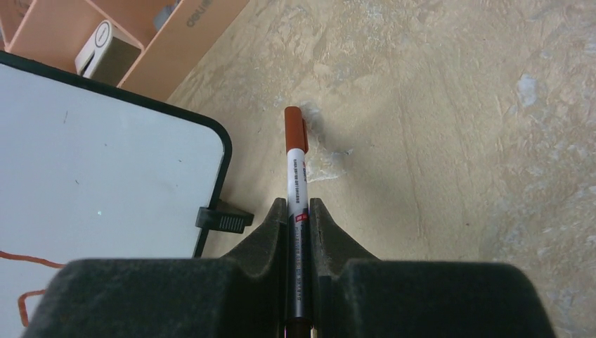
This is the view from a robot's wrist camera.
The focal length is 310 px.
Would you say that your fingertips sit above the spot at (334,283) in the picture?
Yep.
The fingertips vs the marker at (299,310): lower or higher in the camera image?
The fingertips are higher in the camera image.
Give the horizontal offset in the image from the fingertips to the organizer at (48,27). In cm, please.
19.8 cm to the left, more or less.
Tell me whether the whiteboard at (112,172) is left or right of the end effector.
Left, as far as I can tell.
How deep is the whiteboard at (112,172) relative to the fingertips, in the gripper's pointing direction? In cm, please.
Approx. 2.6 cm.
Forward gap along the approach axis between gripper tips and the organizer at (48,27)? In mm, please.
It's 156 mm.
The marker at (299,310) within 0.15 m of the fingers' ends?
Yep
